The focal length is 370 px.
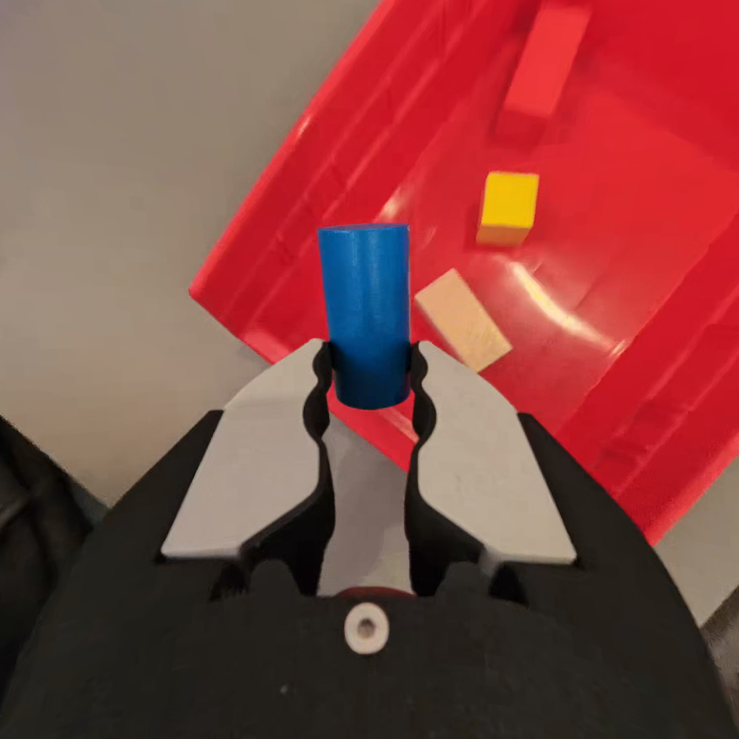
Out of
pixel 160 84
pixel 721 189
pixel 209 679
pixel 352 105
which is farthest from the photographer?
pixel 160 84

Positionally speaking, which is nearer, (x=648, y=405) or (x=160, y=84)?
(x=648, y=405)

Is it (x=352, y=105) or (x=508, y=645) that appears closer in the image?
(x=508, y=645)

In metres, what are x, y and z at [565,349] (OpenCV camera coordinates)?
(0.128, -0.013, 0.237)

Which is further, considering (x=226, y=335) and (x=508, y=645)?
(x=226, y=335)

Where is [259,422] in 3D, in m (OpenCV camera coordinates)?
(-0.027, 0.013, 0.090)

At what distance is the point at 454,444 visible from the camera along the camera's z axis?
83mm

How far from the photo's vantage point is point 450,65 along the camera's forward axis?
21.4 centimetres

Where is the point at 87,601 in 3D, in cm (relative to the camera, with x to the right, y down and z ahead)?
(-4.2, 3.5, 5.5)

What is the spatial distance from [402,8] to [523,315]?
0.169 m

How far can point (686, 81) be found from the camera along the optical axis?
21.8 cm

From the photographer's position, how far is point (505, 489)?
0.073 meters

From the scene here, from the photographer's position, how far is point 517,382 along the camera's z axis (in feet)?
0.792

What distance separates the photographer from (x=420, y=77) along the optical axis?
0.664 feet

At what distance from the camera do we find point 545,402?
0.239 m

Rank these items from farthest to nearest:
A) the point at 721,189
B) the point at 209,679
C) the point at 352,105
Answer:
the point at 721,189 → the point at 352,105 → the point at 209,679

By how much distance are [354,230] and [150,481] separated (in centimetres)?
8.1

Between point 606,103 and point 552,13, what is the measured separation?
0.204 feet

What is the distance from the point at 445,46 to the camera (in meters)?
0.201

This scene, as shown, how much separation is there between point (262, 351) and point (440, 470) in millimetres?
160

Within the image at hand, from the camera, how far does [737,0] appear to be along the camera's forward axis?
178 millimetres

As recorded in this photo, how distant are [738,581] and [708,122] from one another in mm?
283

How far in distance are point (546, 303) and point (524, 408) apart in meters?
0.070
